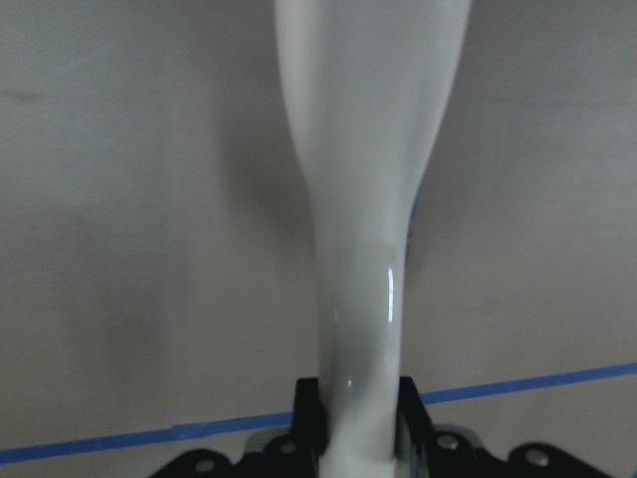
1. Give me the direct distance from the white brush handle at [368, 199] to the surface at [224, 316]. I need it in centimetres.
roughly 10.7 centimetres
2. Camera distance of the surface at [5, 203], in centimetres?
The camera is 15.5 centimetres from the surface at [5, 203].
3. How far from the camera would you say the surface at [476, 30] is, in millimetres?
The camera is 161 millimetres from the surface at [476, 30].
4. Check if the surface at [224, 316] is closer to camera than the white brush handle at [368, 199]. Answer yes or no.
No
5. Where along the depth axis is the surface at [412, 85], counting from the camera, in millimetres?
115 millimetres from the camera.
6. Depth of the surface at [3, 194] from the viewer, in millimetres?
Close to 153 millimetres.
